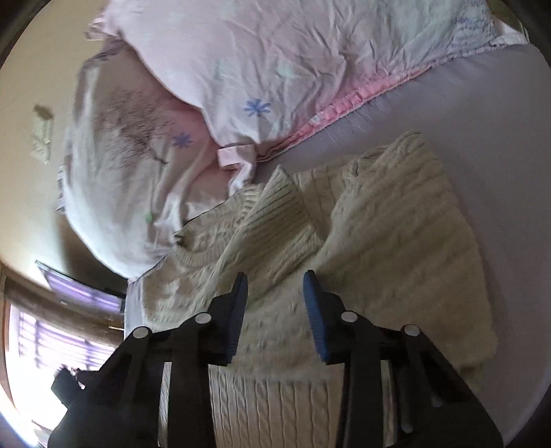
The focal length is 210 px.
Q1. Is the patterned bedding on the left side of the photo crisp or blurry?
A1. Somewhat blurry

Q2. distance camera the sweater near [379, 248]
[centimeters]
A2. Around 10.8 cm

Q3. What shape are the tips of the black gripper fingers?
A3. They narrow to pointed, tapered tips.

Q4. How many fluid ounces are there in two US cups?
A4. 16 fluid ounces

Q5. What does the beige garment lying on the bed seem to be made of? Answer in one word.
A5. Fabric

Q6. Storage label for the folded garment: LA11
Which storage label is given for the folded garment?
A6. LA11

